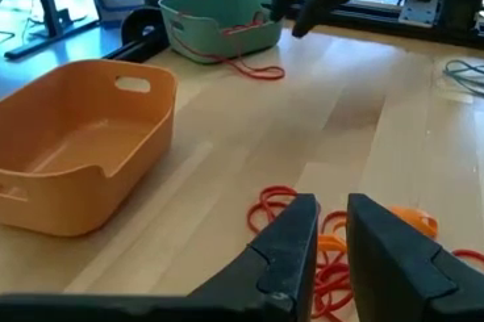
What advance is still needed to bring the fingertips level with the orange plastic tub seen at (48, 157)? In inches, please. That'd be 8.3 in.
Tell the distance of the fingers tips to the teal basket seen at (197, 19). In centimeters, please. Around 41.7 cm, I'd say.
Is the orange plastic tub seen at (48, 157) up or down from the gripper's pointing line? Go down.
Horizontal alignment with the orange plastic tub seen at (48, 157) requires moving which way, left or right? That's left.
